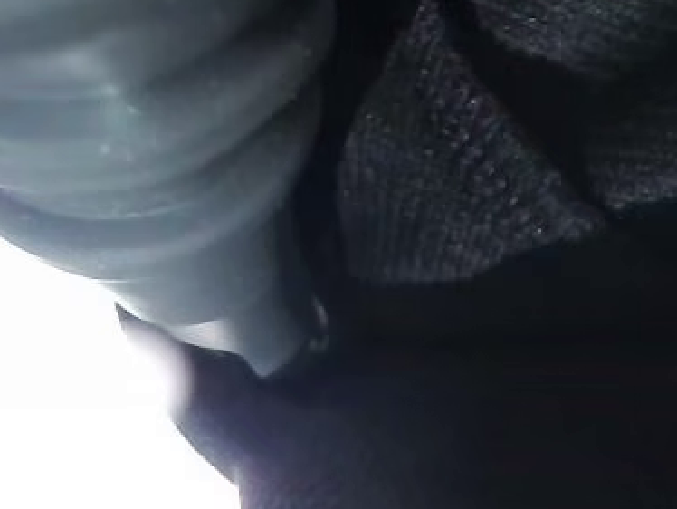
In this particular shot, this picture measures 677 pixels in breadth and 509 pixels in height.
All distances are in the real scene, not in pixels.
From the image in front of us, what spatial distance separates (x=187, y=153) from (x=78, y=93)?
1.1 centimetres

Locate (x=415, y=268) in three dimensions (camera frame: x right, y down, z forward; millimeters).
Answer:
(10, 2, 73)

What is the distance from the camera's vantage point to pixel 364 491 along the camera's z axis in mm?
59

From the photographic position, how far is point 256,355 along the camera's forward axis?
3.19 inches

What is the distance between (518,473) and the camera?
58 mm

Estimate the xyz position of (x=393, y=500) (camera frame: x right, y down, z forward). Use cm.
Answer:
(0.6, 2.5, 5.7)

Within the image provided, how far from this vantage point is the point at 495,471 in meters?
0.06

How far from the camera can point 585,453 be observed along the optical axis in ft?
0.20

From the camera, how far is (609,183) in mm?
67

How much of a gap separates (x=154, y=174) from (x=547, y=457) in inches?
1.91

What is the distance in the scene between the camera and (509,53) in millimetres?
71

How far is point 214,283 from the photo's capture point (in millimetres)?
68

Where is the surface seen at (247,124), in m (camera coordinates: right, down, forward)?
(-0.008, -0.012, 0.055)

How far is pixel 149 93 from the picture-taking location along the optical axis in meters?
0.04
